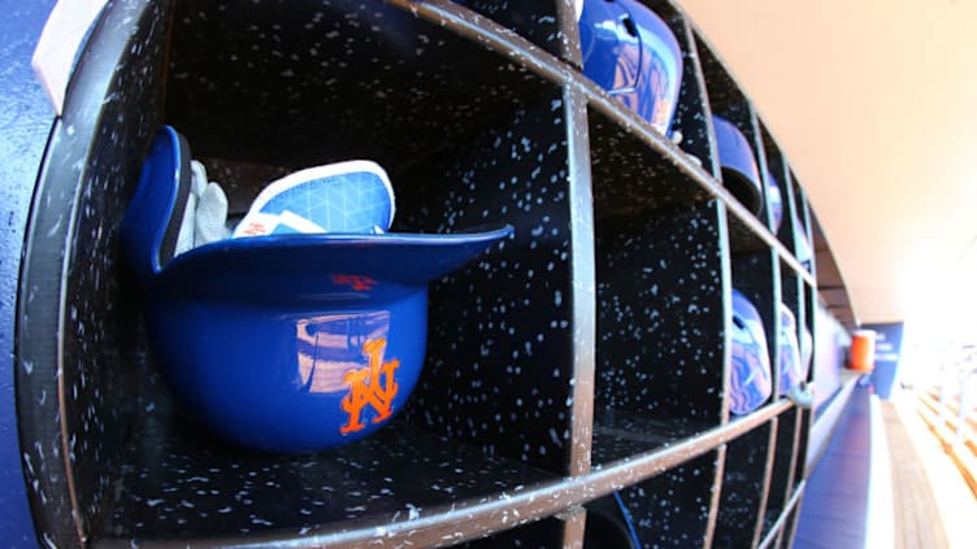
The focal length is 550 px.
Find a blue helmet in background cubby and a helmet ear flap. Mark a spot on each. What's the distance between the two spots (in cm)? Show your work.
Blue helmet in background cubby: at (747, 358), depth ≈ 90.2 cm
Helmet ear flap: at (159, 205), depth ≈ 37.9 cm
Gap in the image plane ≈ 68.4 cm
Depth gap = 90.2 - 37.9 = 52.3 cm
Total distance = √(gap in the image plane² + depth gap²) = √(68.4² + 52.3²) = 86.1 cm
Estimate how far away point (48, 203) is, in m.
0.28
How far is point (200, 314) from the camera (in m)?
0.40
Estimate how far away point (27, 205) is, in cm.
28.5
